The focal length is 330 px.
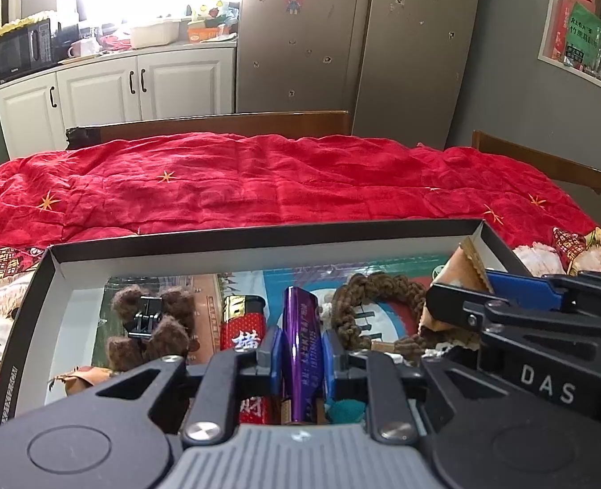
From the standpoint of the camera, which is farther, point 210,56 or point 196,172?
point 210,56

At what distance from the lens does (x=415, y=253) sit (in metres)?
0.236

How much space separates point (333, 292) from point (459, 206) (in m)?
0.201

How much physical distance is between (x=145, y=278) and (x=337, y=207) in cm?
17.4

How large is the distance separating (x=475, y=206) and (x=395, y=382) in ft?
0.989

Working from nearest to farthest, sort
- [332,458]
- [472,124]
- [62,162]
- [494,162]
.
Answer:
[332,458]
[62,162]
[494,162]
[472,124]

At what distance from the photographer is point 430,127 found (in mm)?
1283

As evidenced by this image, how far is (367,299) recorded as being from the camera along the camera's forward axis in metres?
0.202

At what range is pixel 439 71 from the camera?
1.131 metres

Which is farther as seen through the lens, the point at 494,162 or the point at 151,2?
the point at 151,2

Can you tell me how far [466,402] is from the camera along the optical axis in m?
0.064

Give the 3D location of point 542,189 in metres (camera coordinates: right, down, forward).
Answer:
(0.364, -0.086, 0.396)

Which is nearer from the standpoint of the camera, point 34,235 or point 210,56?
point 34,235

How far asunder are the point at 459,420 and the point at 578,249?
1.232 feet

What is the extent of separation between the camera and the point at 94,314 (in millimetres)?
174

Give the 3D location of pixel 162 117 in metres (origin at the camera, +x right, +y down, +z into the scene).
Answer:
(-0.661, -0.612, 1.417)

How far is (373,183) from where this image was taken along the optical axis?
347mm

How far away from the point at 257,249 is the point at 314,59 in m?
1.081

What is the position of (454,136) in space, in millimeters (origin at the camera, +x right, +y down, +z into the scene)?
(713, -507, 1362)

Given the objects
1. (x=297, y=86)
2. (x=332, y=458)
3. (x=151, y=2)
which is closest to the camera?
(x=332, y=458)

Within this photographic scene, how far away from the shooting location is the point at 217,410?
2.52 inches

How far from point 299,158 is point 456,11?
47.11 inches

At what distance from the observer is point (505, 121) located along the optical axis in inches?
41.38
